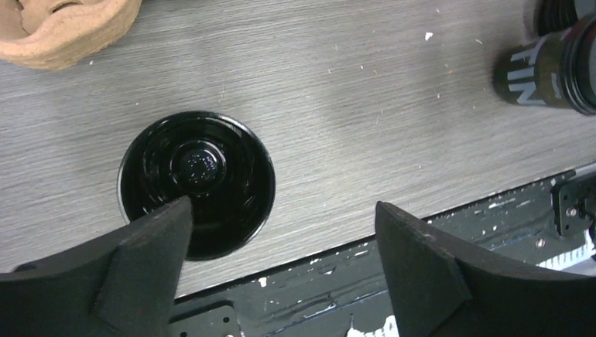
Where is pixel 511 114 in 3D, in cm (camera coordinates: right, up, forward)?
(24.7, 6.3, 39.3)

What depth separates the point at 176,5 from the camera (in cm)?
27.2

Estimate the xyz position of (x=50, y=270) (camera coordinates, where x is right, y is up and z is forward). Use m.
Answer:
(-0.053, -0.022, 0.069)

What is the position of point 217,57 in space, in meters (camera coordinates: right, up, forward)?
(-0.070, 0.096, 0.288)

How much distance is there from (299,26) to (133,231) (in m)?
0.257

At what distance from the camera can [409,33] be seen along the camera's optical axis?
340 mm

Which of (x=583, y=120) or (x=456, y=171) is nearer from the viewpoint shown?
(x=456, y=171)

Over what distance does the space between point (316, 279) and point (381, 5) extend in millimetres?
281

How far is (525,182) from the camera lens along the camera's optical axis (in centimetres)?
41.4

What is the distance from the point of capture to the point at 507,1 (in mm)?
370

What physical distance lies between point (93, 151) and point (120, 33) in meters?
0.103

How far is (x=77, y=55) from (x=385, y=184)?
290 mm

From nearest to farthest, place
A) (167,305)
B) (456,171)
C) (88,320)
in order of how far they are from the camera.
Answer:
(88,320), (167,305), (456,171)

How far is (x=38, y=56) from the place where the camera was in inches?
7.17

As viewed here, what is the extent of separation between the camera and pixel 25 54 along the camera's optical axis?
0.583 feet

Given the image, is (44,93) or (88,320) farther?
(44,93)

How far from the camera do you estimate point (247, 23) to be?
291 millimetres

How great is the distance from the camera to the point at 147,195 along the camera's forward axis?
21.2cm

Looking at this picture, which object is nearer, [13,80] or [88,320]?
[88,320]

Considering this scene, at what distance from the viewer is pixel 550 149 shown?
41.9cm

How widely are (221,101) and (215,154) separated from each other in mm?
51

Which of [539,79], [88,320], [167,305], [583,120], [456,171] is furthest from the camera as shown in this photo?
[583,120]

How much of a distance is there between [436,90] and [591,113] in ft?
0.431
